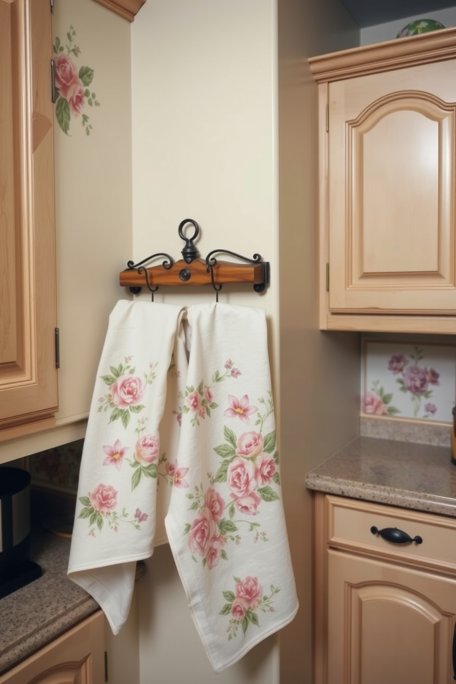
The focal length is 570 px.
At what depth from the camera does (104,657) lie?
127 cm

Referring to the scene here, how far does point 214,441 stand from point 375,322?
569 millimetres

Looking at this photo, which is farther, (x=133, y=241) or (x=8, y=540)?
(x=133, y=241)

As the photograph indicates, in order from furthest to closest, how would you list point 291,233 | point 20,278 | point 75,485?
point 75,485, point 291,233, point 20,278

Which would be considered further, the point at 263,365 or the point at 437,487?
the point at 437,487

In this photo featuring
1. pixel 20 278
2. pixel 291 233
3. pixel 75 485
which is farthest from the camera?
pixel 75 485

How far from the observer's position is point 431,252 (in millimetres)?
1414

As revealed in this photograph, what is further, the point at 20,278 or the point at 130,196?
the point at 130,196

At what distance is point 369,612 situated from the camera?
142cm

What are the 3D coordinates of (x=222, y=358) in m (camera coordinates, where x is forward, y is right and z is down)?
(1.21, -0.01, 0.04)

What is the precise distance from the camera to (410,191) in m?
1.43

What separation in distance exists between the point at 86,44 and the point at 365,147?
0.72m

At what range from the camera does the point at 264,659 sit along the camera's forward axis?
1292 millimetres

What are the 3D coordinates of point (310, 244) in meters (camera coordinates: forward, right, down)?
(1.45, 0.21, -0.25)

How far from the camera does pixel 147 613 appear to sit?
1.43 m

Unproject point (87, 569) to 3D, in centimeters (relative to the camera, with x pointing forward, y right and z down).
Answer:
(117, -29, 47)

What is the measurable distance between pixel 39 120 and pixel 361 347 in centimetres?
121

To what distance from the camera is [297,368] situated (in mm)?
1380

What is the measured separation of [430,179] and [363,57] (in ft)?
1.15

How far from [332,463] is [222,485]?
0.47 metres

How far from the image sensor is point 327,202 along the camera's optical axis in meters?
1.51

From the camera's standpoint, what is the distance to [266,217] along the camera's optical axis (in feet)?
4.09

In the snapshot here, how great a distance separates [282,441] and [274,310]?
0.30 meters
